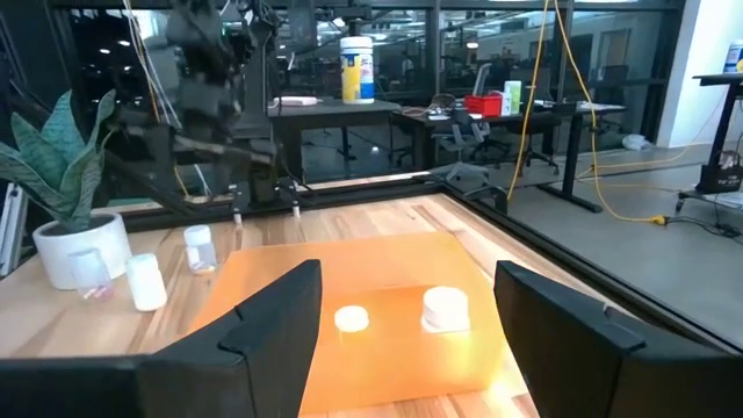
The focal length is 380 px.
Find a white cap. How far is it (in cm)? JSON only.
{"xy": [88, 271], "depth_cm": 46.8}
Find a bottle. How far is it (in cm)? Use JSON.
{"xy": [143, 268], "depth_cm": 42.4}
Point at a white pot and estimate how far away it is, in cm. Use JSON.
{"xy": [105, 237], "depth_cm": 48.8}
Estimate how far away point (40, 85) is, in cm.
199.7
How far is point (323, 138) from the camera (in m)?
3.65
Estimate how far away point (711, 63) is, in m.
3.95
